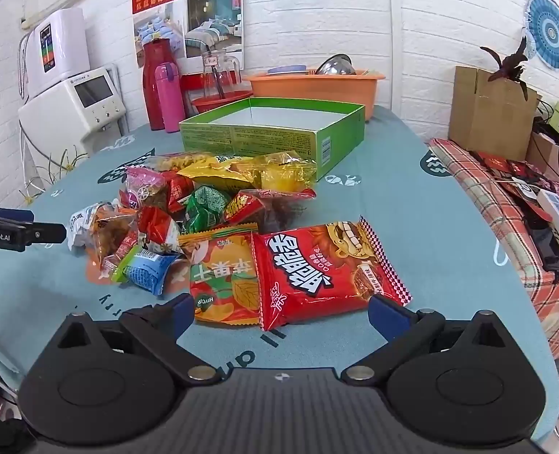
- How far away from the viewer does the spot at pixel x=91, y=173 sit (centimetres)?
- 50.6 centimetres
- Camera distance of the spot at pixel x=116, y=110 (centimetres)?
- 77.7 centimetres
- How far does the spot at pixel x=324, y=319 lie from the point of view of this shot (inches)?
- 7.3 inches
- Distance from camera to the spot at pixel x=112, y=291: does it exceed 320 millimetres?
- nope
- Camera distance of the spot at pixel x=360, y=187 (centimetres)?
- 33.3 centimetres
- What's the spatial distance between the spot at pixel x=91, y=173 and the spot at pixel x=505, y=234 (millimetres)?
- 858 millimetres
